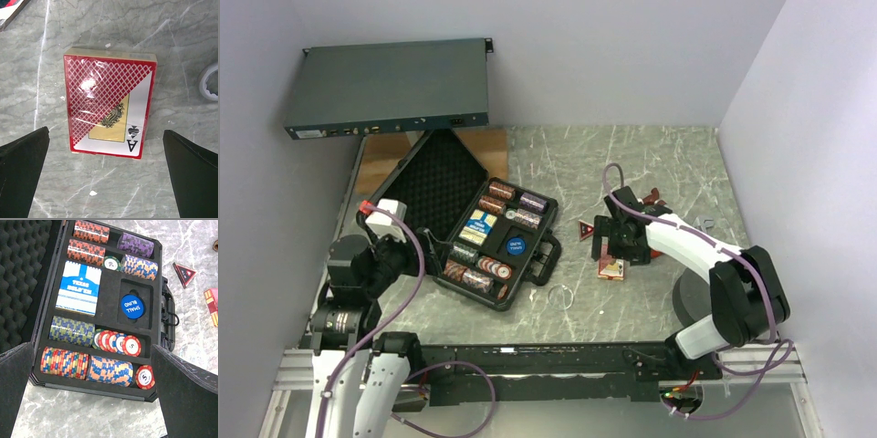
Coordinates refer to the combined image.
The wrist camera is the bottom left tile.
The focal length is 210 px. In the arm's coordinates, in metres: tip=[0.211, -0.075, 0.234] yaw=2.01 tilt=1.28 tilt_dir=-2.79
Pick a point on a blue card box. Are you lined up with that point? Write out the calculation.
Blue card box: at (79, 287)
Where the gripper would land if lowered vertically: (64, 377)
Gap right in the picture: about 0.014 m
Gap up in the picture: about 0.148 m
Picture right, in the arm's axes = (cos(yaw), sin(yaw)) = (cos(2.01), sin(2.01)) = (-0.425, 0.905)
Picture up, in the arm's axes = (-sin(yaw), cos(yaw)) = (-0.905, -0.425)
Move = gap right * picture right + gap up * picture up = 0.014 * (-0.425, 0.905) + 0.148 * (-0.905, -0.425) = (-0.140, -0.050) m
Goal = tip + move = (0.211, -0.075) + (-0.140, -0.050) = (0.071, -0.125) m
Length of the move = sqrt((-0.140)^2 + (-0.050)^2) = 0.149 m
Lined up (within 0.02 m)? 0.149 >= 0.02, so no
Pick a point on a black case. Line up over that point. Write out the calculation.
Black case: at (110, 311)
Where the gripper would land if lowered vertically: (64, 377)
Gap right in the picture: about 0.073 m
Gap up in the picture: about 0.115 m
Picture right, in the arm's axes = (cos(yaw), sin(yaw)) = (cos(2.01), sin(2.01)) = (-0.425, 0.905)
Picture up, in the arm's axes = (-sin(yaw), cos(yaw)) = (-0.905, -0.425)
Move = gap right * picture right + gap up * picture up = 0.073 * (-0.425, 0.905) + 0.115 * (-0.905, -0.425) = (-0.135, 0.017) m
Goal = tip + move = (0.211, -0.075) + (-0.135, 0.017) = (0.076, -0.058) m
Length of the move = sqrt((-0.135)^2 + 0.017^2) = 0.136 m
Lined up to begin with (within 0.02 m)? 0.136 >= 0.02, so no
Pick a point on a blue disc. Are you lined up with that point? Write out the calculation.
Blue disc: at (132, 306)
Where the gripper would land if lowered vertically: (64, 377)
Gap right in the picture: about 0.122 m
Gap up in the picture: about 0.139 m
Picture right, in the arm's axes = (cos(yaw), sin(yaw)) = (cos(2.01), sin(2.01)) = (-0.425, 0.905)
Picture up, in the arm's axes = (-sin(yaw), cos(yaw)) = (-0.905, -0.425)
Move = gap right * picture right + gap up * picture up = 0.122 * (-0.425, 0.905) + 0.139 * (-0.905, -0.425) = (-0.178, 0.051) m
Goal = tip + move = (0.211, -0.075) + (-0.178, 0.051) = (0.033, -0.024) m
Length of the move = sqrt((-0.178)^2 + 0.051^2) = 0.185 m
Lined up (within 0.02 m)? 0.185 >= 0.02, so no
